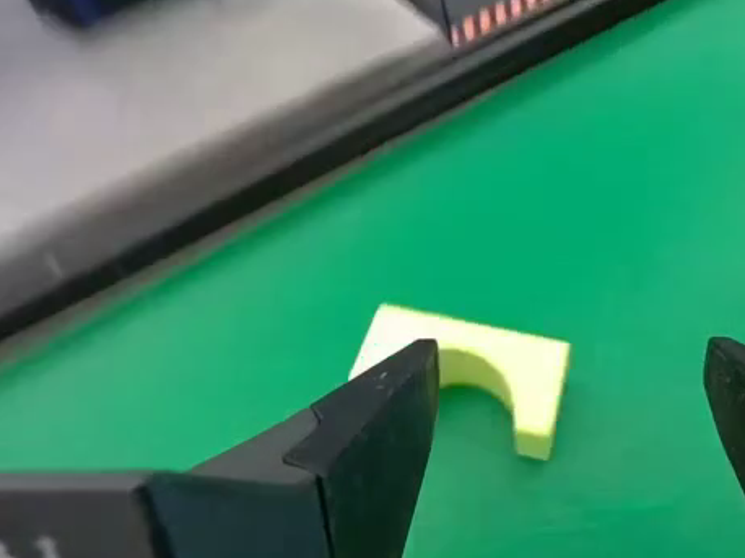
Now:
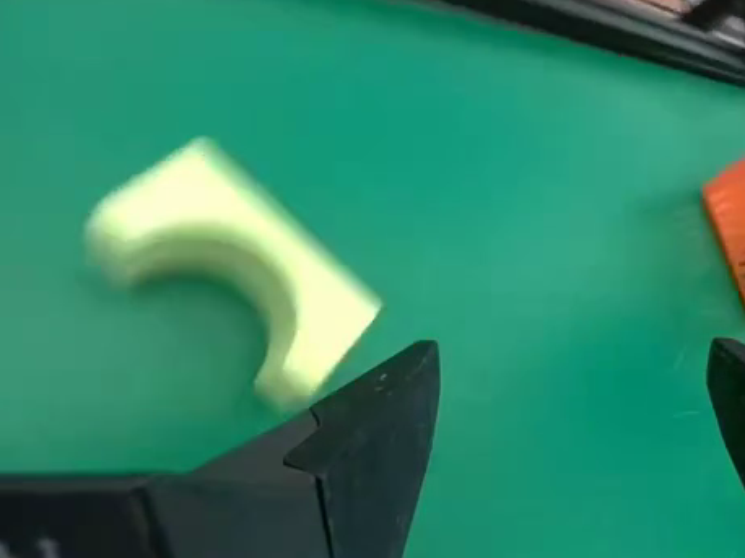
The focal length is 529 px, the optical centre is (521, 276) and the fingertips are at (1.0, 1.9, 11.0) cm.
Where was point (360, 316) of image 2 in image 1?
[552, 359]
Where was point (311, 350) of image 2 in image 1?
[529, 405]
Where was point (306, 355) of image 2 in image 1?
[528, 410]
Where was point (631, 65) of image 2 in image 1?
out of view
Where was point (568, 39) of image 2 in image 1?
[632, 17]
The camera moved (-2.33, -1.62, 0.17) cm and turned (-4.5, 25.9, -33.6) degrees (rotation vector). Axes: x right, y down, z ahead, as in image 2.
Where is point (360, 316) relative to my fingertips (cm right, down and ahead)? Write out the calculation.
Match in image 1: (552, 359)
Lens distortion: small
Corrected for the turn = (552, 359) rotated by (4.5, -25.9, 33.6) degrees = (271, 255)
Shift in x = 271 - 360 = -89 px
Pixels from centre = 271 - 521 = -250 px
Depth = (focal length · move right - pixels from centre · move ahead) / shift = (529 · (-2.33) - (-250) · 0.17) / (-89) = (-1232.57 - (-42.5)) / (-89) = -1190.07 / (-89) = 13.4 cm
Right of the camera = (x - centre x) · depth / focal length = (360 - 521) · 13.4 / 529 = -4.1 cm
Down from the camera = (y - centre y) · depth / focal length = (316 - 276) · 13.4 / 529 = 1.0 cm
From the fingertips = (right, down, depth) - fingertips = (-4.1, 1.0, 13.4) - (1.0, 1.9, 11.0) = (-5.1, -0.9, 2.4) cm
Between the fingers? no
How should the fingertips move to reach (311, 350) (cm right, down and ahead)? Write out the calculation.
Match in image 1: (529, 405)
Lens distortion: small
Corrected for the turn = (529, 405) rotated by (4.5, -25.9, 33.6) degrees = (217, 284)
Shift in x = 217 - 311 = -94 px
Pixels from centre = 217 - 521 = -304 px
Depth = (focal length · move right - pixels from centre · move ahead) / shift = (529 · (-2.33) - (-304) · 0.17) / (-94) = (-1232.57 - (-51.68)) / (-94) = -1180.89 / (-94) = 12.6 cm
Right of the camera = (x - centre x) · depth / focal length = (311 - 521) · 12.6 / 529 = -5.0 cm
Down from the camera = (y - centre y) · depth / focal length = (350 - 276) · 12.6 / 529 = 1.8 cm
From the fingertips = (right, down, depth) - fingertips = (-5.0, 1.8, 12.6) - (1.0, 1.9, 11.0) = (-6.0, -0.1, 1.6) cm
Between the fingers? no
